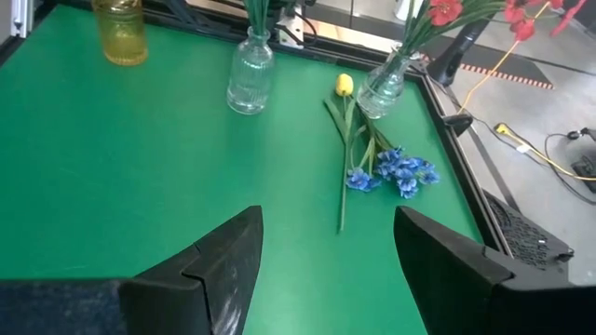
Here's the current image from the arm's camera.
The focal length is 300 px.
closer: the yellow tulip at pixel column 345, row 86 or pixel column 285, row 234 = Pixel column 285, row 234.
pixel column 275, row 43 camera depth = 61 centimetres.
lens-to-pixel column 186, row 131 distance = 44 centimetres.
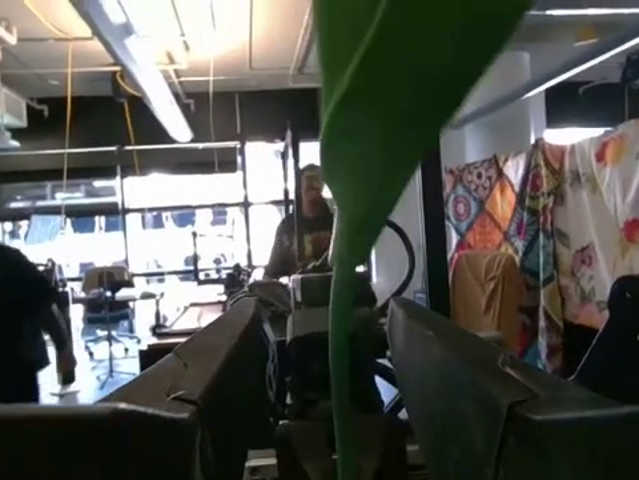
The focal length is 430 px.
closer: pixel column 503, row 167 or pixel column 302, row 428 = Pixel column 302, row 428.
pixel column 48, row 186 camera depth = 384 centimetres.
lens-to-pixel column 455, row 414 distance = 7 centimetres.
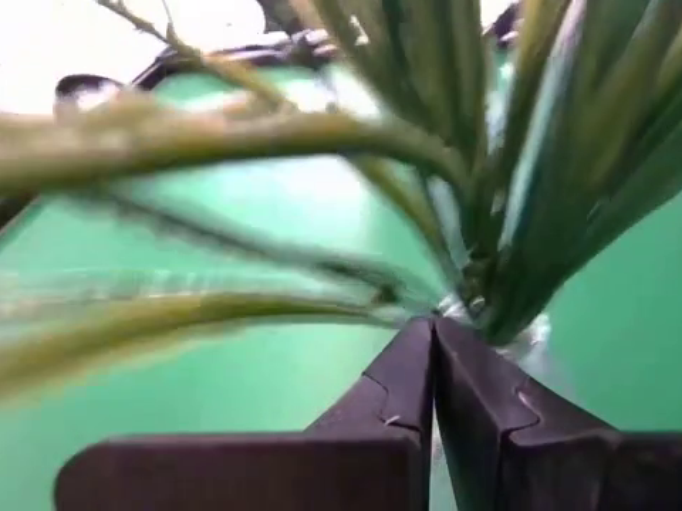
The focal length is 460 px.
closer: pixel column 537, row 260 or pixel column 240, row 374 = Pixel column 537, row 260.
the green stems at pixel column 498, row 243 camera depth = 12 centimetres.
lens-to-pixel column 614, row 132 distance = 10 centimetres.
